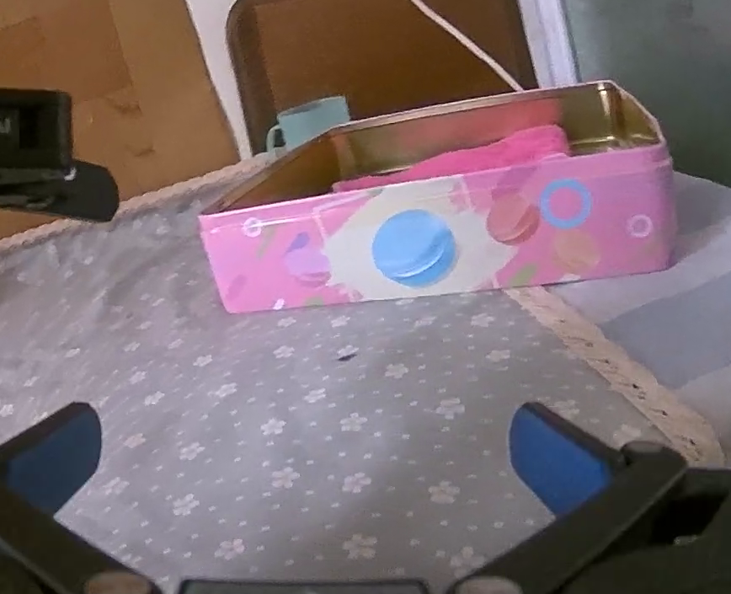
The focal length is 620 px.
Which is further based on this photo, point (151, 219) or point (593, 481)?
point (151, 219)

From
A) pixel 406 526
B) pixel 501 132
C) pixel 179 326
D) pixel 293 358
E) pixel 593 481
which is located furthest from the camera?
pixel 501 132

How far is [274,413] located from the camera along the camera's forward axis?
29.0 cm

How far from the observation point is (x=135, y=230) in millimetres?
696

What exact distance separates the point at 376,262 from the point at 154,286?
0.762 ft

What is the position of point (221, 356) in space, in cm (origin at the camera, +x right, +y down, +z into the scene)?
(-8.2, 3.4, 34.9)

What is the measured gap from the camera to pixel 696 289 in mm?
296

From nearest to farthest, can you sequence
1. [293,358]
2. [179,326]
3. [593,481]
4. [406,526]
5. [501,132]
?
[593,481], [406,526], [293,358], [179,326], [501,132]

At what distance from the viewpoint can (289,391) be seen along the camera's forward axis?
0.303m

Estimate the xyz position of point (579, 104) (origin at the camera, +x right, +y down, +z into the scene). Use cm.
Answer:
(21.0, -18.2, 56.1)

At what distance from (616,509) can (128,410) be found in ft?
0.958

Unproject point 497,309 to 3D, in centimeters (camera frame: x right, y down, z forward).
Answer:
(7.0, 0.7, 32.8)

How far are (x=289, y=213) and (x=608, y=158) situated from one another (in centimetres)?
18.4

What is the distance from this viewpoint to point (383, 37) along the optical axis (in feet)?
2.224

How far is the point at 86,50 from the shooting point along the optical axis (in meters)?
0.616

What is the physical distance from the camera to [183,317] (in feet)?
1.368

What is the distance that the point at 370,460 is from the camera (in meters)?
0.244

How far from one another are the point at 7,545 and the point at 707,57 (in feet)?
1.959

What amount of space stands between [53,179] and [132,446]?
0.194 m

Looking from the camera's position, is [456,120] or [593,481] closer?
[593,481]

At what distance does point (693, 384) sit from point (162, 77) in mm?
625

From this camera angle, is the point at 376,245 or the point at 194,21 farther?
the point at 194,21

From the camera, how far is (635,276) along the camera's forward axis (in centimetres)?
32.2
